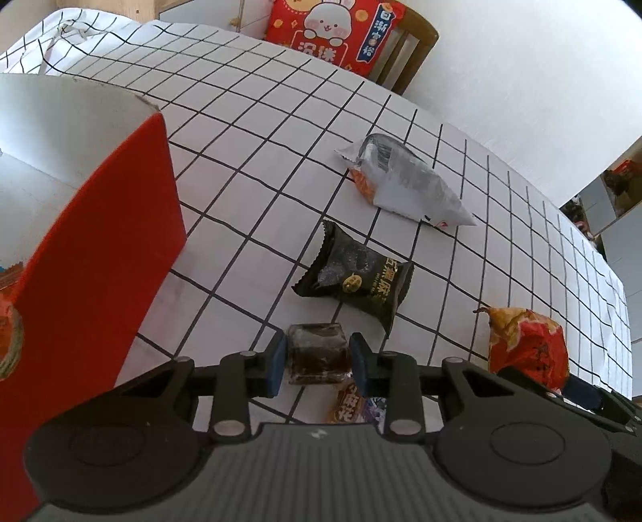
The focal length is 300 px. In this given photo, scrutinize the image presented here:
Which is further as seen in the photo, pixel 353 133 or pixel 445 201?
pixel 353 133

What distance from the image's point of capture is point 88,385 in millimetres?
110

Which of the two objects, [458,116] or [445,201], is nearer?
[445,201]

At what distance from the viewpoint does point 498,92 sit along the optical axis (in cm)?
72.9

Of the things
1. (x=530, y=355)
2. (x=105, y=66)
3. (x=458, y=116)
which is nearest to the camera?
(x=530, y=355)

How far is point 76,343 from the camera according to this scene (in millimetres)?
94

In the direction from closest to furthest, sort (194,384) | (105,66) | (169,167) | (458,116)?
(194,384) → (169,167) → (105,66) → (458,116)

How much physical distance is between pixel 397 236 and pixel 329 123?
137 millimetres

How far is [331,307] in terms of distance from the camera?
7.87 inches

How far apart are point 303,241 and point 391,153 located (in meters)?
0.102

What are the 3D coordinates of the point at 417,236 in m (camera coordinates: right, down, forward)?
(0.085, -0.027, 0.246)

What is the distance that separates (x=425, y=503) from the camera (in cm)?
3.8

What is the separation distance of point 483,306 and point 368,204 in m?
0.135

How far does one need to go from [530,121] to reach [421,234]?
94.5 cm

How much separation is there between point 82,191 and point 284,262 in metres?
0.143

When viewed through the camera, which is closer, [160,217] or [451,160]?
[160,217]

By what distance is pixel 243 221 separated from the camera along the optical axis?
0.690 ft

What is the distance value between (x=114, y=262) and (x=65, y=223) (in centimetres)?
4.2

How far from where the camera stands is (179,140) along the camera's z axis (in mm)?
226

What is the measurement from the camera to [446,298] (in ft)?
0.746

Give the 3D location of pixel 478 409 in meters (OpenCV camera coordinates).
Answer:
(0.040, 0.035, 0.061)

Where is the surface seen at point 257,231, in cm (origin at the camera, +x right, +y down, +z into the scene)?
(-4.3, -2.6, 21.0)

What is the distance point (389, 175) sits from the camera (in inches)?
9.12
